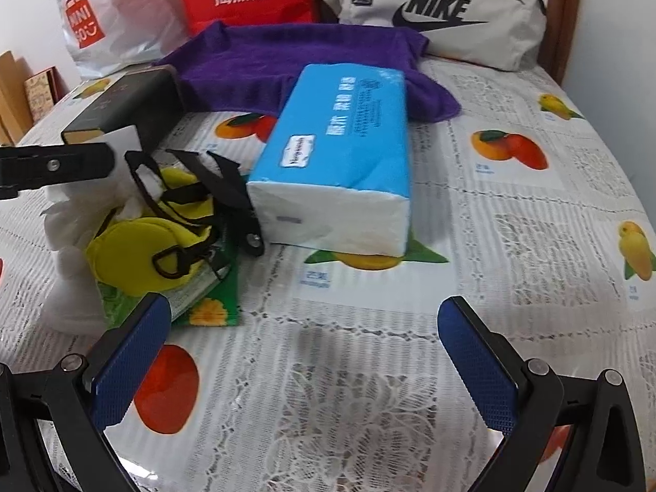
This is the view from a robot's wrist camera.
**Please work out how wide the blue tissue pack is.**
3.3 inches

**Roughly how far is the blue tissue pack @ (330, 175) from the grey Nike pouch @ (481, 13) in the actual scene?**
15.6 inches

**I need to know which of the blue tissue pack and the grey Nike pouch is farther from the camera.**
The grey Nike pouch

